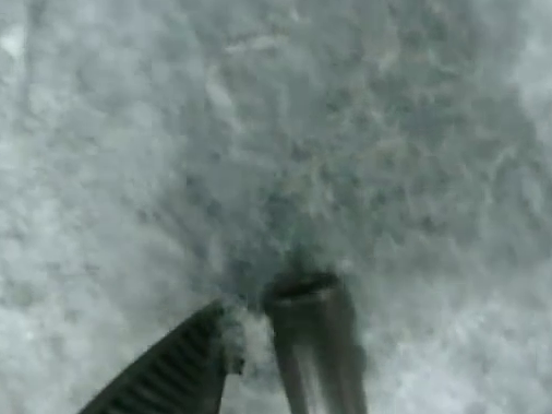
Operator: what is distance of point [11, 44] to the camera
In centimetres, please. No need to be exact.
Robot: 11 centimetres
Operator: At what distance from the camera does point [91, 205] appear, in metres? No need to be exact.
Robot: 0.12 metres
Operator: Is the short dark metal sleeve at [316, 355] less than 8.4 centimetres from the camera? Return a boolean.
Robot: false
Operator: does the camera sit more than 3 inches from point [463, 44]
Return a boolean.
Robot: true
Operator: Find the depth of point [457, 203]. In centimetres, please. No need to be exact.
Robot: 12 centimetres
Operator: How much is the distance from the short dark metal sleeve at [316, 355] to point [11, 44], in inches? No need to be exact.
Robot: 4 inches
